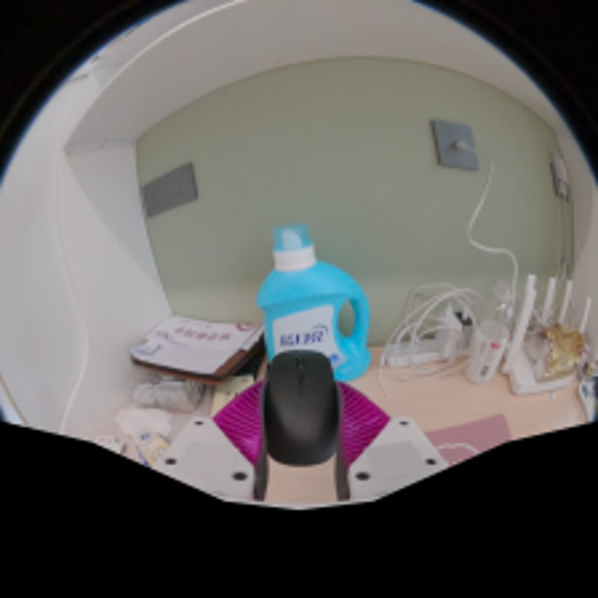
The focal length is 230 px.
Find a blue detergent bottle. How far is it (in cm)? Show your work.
Pixel: (303, 300)
Edge pixels: (260, 305), (367, 300)
Size in pixels = sqrt((367 - 260)**2 + (305 - 300)**2) = 107 px
Real size ~ 16.7 cm
Distance = focal length * real size / size in pixels = 230 * 16.7 / 107 = 35.9 cm
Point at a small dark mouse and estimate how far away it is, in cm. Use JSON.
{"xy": [300, 399], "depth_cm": 12.1}
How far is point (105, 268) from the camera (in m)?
0.372
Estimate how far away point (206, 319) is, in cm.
56.6
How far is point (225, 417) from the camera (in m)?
0.102
